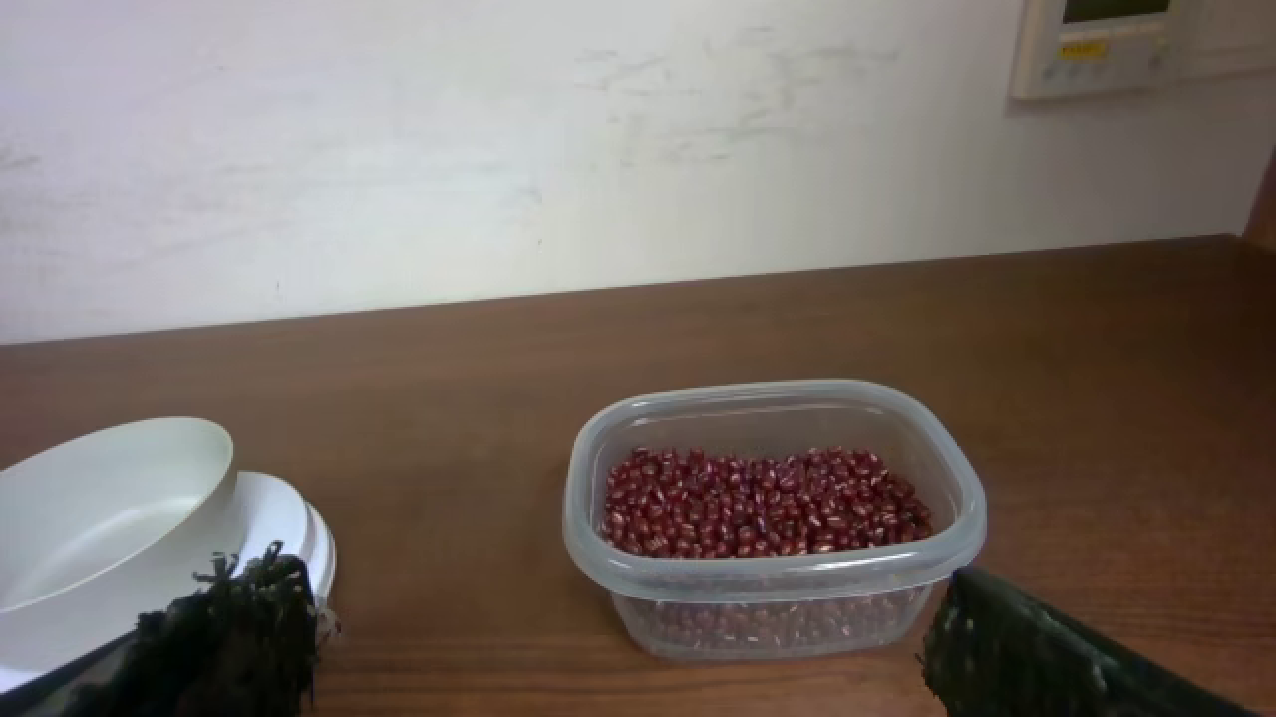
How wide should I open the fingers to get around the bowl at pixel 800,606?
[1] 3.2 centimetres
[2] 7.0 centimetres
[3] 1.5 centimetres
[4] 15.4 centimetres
4
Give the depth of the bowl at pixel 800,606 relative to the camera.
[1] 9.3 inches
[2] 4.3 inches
1
